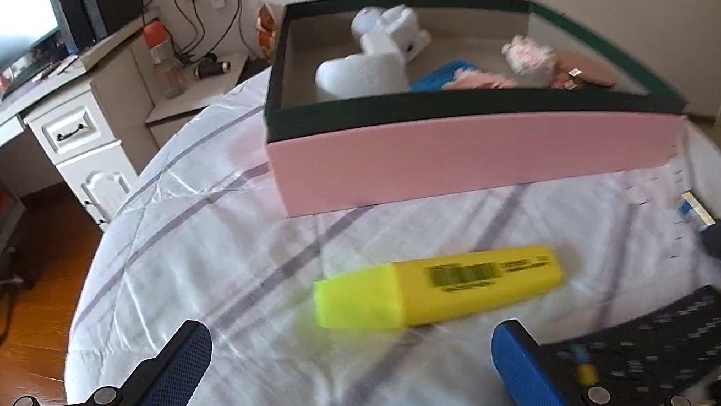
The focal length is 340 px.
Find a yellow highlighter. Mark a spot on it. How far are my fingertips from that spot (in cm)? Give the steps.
Where the fingertips would meet: pixel (347, 313), depth ≈ 13.1 cm
Yellow highlighter: pixel (400, 294), depth ≈ 11.8 cm
Forward = object depth − fingertip depth = 11.8 − 13.1 = -1.3 cm
Right of the fingertips ≈ 1.9 cm
Down from the fingertips ≈ -1.0 cm
Total distance = √(forward² + right² + down²) = √((-1.3)² + 1.9² + (-1.0)²) = 2.5 cm
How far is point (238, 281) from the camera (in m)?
0.142
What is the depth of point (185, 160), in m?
0.208
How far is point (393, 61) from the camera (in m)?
0.164
